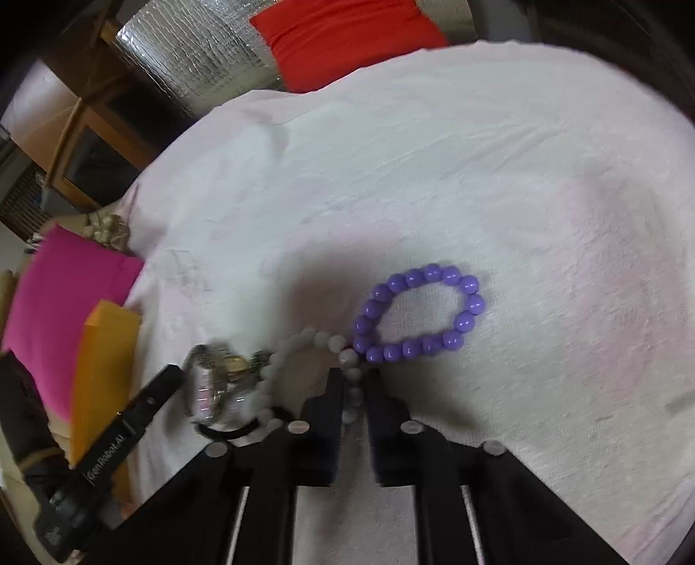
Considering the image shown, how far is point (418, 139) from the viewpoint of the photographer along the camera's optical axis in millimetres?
172

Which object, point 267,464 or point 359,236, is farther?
point 359,236

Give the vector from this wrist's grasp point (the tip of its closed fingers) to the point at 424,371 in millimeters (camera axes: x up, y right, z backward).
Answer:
(8, 31, 18)

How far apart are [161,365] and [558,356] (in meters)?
0.296

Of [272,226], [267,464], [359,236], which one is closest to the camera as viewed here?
[267,464]

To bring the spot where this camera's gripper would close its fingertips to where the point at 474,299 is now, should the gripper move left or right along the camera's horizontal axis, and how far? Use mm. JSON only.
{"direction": "right", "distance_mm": 54}

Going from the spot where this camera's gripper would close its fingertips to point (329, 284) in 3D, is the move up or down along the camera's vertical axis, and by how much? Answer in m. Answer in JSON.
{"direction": "up", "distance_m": 0.049}

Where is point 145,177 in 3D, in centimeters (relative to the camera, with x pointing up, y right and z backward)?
(28.3, -45.5, -40.6)

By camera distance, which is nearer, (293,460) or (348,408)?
(293,460)

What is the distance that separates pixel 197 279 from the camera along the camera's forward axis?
22.6 cm

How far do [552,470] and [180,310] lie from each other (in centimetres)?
29.4

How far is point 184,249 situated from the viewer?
0.279 meters

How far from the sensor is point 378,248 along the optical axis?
14.5 centimetres

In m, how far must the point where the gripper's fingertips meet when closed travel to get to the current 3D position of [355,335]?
0.022

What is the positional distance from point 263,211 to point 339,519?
0.762ft

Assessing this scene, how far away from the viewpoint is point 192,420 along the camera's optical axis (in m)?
0.163

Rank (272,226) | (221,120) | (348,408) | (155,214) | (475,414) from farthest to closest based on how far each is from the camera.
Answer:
(155,214) → (221,120) → (272,226) → (348,408) → (475,414)

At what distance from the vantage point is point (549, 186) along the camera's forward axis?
11.1cm

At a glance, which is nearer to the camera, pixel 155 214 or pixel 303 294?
pixel 303 294

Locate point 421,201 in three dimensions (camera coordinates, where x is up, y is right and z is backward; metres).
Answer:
(0.061, 0.041, -0.144)

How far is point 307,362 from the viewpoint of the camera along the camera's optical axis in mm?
142

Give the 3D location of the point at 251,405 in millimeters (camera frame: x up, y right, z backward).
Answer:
(-62, -63, -150)

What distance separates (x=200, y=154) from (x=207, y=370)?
0.394m

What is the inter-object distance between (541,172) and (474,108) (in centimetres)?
10.4

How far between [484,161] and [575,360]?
0.419ft

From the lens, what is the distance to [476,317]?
4.33 inches

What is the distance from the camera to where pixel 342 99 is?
0.900 feet
